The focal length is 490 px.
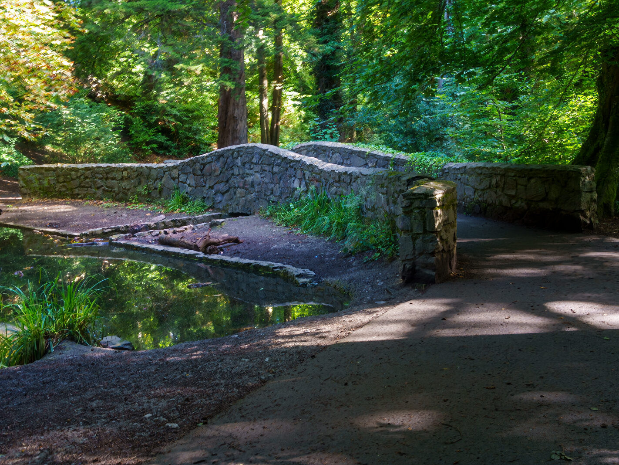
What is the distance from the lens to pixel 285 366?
3691mm

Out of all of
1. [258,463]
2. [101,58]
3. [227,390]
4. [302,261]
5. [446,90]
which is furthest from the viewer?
[101,58]

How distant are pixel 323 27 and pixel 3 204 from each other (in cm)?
1172

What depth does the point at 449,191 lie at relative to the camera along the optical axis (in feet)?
18.2

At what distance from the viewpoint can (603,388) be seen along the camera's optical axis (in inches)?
106

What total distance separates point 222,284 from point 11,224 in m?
7.75

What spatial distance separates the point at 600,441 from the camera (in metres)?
2.20

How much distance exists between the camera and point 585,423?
236 cm

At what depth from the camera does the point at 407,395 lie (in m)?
2.91

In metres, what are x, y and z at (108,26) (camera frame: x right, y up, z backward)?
(-5.46, 5.58, -13.25)

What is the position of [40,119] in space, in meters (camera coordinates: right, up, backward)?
(-9.93, 4.18, -18.02)

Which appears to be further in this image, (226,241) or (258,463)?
(226,241)

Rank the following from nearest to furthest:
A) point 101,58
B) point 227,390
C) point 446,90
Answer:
point 227,390
point 446,90
point 101,58

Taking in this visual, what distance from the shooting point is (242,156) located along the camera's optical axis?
12672 millimetres

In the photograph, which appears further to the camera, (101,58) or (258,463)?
(101,58)

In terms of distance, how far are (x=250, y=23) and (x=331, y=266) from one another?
900 cm

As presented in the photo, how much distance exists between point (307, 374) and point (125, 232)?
9.10 metres

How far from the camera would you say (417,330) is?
3984mm

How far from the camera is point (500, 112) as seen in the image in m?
11.7

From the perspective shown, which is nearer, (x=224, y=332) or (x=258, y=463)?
(x=258, y=463)

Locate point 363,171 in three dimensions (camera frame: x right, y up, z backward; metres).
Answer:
(0.94, 1.05, -8.48)

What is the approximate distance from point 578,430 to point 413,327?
1813mm

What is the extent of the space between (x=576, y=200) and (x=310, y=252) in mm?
4149
